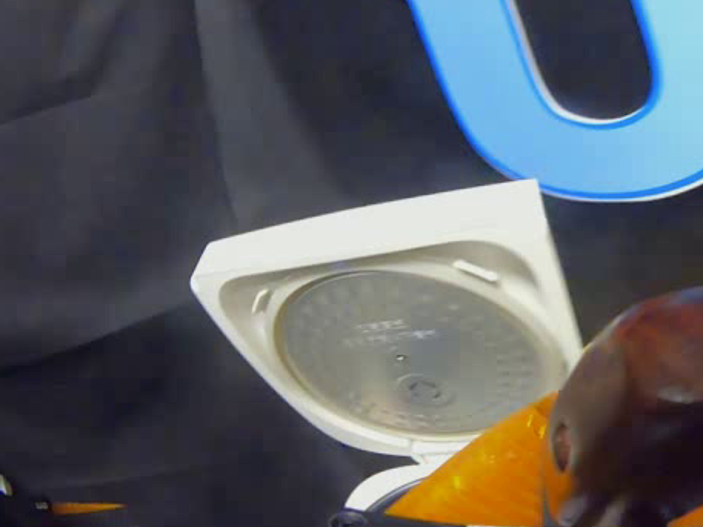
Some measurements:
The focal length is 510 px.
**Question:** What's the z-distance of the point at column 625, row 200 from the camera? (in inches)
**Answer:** The camera is 13.2 inches from the point at column 625, row 200.

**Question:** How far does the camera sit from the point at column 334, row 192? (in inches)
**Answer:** That's 25.3 inches.

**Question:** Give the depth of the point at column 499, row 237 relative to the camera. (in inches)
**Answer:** I'd estimate 8.9 inches.

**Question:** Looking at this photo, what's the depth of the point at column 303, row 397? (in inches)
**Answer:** I'd say 14.5 inches.

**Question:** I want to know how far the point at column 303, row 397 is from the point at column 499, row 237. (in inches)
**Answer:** Roughly 8.7 inches in a straight line.

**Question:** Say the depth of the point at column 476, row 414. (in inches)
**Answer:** It's about 13.3 inches away.

